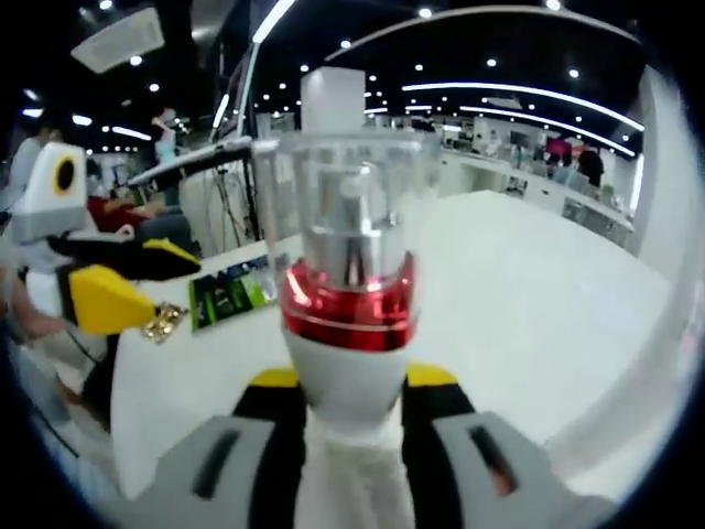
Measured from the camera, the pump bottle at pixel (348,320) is 2.2 in away.
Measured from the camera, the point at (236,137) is 14.3 in away.
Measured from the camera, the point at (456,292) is 10.2 in away.
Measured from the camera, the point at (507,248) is 14.2 in away.
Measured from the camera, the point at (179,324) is 8.1 in away.
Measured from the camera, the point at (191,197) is 48.3 in away.
